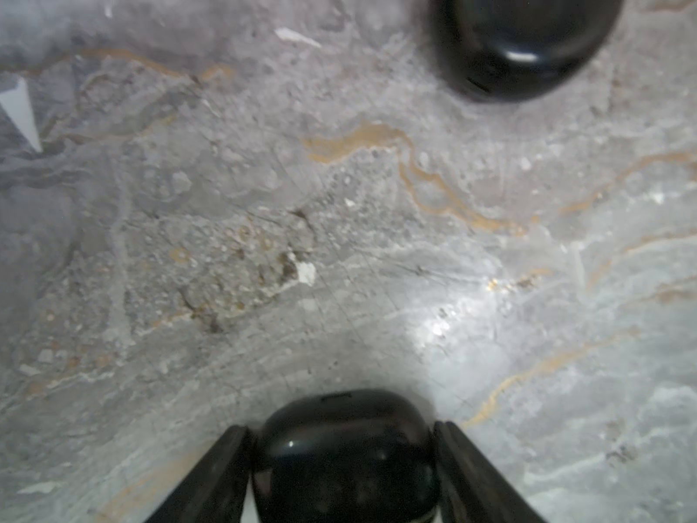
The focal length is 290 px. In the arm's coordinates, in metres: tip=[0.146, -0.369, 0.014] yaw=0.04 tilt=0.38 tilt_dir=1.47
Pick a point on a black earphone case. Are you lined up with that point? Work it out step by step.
Black earphone case: pixel (344, 452)
Spot straight below the gripper: (341, 433)
Offset right in the image ≈ 0.000 m
Offset up in the image ≈ 0.005 m (measured in the arm's xy plane; from this camera angle, the point appears below the landing spot)
Image right, in the arm's axes = (cos(yaw), sin(yaw)) = (cos(0.04), sin(0.04)) = (0.999, 0.040)
Image up, in the arm's axes = (-sin(yaw), cos(yaw)) = (-0.040, 0.999)
Move = offset right × image right + offset up × image up = 0.000 × (0.999, 0.040) + 0.005 × (-0.040, 0.999) = (0.000, 0.005) m
New position = tip + move = (0.146, -0.369) + (0.000, 0.005) = (0.146, -0.364) m
Distance to move = √(0.000² + 0.005²) = 0.005 m
Lined up (within 0.02 m)? 0.005 < 0.02, so yes
